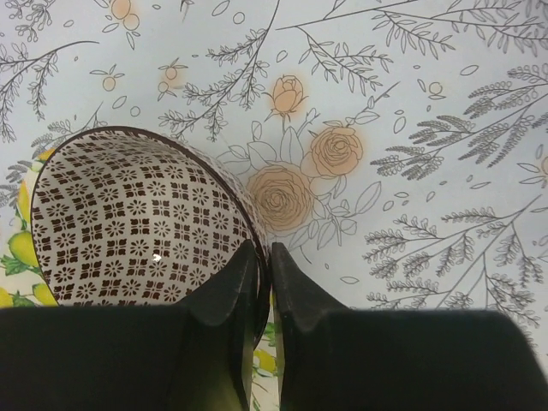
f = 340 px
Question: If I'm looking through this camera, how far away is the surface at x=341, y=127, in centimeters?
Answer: 17.6

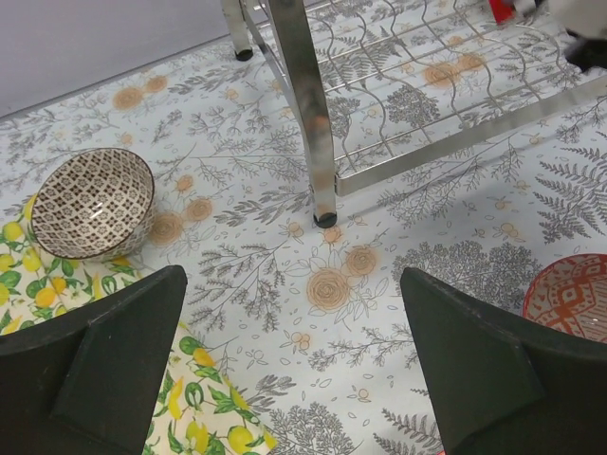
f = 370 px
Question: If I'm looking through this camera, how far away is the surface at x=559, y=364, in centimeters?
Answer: 6.1

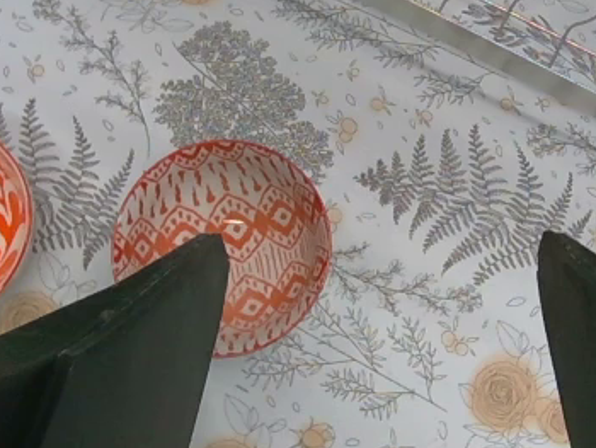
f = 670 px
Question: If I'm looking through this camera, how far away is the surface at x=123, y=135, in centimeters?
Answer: 43.9

